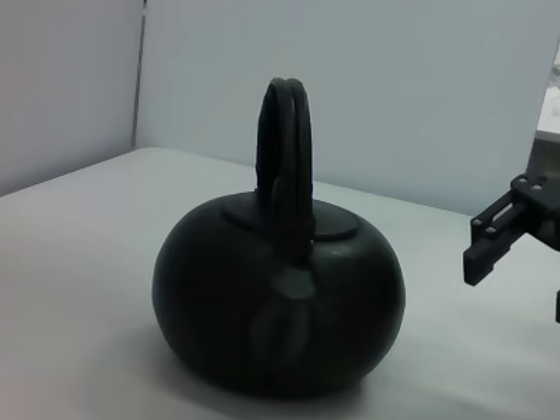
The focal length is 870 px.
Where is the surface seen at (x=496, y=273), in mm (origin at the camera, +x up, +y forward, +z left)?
(-50, 678, -169)

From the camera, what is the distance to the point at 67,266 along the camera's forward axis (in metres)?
0.58

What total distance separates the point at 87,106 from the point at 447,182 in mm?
349

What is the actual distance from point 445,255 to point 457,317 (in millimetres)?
130

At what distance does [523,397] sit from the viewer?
0.48 meters

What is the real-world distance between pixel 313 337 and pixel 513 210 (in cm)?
12.1

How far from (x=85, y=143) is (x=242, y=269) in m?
0.44

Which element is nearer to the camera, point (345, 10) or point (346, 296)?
point (346, 296)

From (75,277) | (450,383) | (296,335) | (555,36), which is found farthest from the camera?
(555,36)

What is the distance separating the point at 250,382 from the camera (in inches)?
16.84

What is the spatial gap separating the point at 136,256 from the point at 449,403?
251mm

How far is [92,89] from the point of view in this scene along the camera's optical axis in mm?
808

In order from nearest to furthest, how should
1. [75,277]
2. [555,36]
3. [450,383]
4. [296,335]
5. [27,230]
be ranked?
1. [296,335]
2. [450,383]
3. [75,277]
4. [27,230]
5. [555,36]

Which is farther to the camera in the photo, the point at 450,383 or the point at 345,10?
the point at 345,10

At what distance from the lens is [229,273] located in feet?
1.36

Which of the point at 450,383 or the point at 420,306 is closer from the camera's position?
the point at 450,383

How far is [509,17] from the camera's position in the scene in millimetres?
797

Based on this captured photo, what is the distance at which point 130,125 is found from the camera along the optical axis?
89.7 centimetres

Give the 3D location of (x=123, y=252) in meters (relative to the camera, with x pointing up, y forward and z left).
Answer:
(-0.030, 0.614, 0.110)

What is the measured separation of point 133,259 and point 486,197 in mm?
387

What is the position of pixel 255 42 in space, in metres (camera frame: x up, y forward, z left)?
(0.165, 0.860, 0.024)

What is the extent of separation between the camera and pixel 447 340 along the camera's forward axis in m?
0.55

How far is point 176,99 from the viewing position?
0.90 metres
